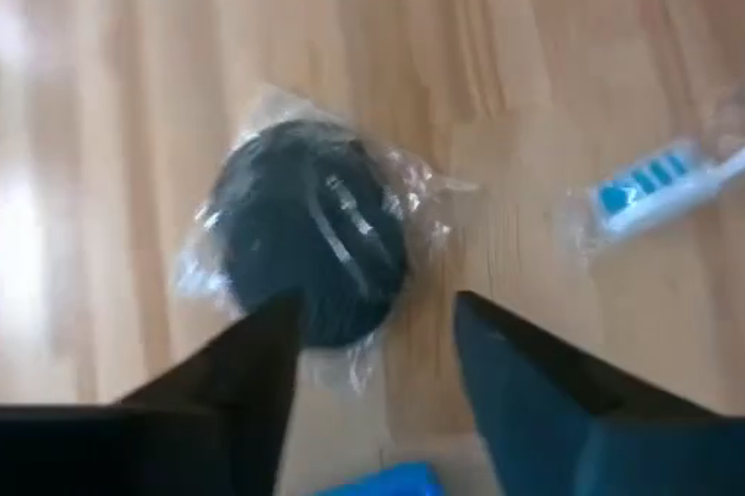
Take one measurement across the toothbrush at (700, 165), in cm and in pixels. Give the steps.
Physical size ≈ 2.0 cm
Edge pixels: (689, 142), (714, 195)
Apparent size = √((714 − 689)² + (195 − 142)²) = 59 px
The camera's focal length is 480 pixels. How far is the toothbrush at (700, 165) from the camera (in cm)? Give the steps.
Depth = focal length × physical size ÷ apparent size = 480 × 2.0 ÷ 59 = 16.3 cm
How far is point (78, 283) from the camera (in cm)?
23.7
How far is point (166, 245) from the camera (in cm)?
22.4
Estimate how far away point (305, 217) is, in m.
0.184
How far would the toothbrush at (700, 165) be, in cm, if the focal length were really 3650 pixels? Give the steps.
Depth = focal length × physical size ÷ apparent size = 3650 × 2.0 ÷ 59 = 123.7 cm
